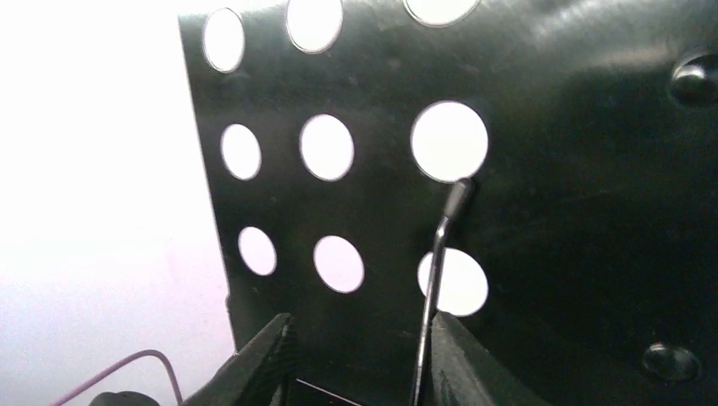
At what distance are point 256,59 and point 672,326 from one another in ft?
0.467

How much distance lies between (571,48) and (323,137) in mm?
74

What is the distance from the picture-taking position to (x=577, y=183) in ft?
0.270

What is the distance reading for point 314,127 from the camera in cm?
12.4

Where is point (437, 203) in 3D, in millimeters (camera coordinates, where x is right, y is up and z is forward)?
(22, 1, 102)

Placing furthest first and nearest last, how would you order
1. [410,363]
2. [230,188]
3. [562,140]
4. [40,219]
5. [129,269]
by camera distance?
[129,269], [40,219], [230,188], [410,363], [562,140]

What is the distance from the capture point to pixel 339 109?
11.7 centimetres

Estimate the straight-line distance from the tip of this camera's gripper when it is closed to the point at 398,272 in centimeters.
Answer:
2.7

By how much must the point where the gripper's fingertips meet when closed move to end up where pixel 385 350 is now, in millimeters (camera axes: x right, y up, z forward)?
(7, -18, 34)

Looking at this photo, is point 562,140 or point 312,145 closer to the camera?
point 562,140

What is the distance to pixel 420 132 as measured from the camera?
0.333ft

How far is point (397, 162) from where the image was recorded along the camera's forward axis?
0.108 m

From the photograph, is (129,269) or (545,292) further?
(129,269)

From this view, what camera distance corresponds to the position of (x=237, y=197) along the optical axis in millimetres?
154

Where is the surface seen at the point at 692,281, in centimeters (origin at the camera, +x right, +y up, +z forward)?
(7.0, -1.6, 7.6)

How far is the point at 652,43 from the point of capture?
7.4cm

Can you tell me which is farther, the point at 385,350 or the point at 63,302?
the point at 63,302

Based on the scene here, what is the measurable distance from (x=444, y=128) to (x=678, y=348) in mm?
73

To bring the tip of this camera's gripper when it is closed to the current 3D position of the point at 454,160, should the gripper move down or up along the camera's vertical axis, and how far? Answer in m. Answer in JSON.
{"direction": "up", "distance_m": 0.046}

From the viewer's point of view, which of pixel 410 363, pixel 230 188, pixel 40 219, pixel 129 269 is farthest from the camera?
pixel 129 269

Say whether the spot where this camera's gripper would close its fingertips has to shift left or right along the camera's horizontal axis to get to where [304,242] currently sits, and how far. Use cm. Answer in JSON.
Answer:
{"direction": "left", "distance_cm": 2.3}

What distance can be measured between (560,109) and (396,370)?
0.099 metres

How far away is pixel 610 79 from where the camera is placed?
0.079 meters

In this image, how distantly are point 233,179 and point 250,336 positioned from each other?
76mm

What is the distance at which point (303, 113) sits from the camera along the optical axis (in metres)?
0.125

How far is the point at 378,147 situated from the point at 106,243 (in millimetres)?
651

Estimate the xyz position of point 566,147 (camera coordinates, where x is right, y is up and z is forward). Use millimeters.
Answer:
(47, 13, 82)
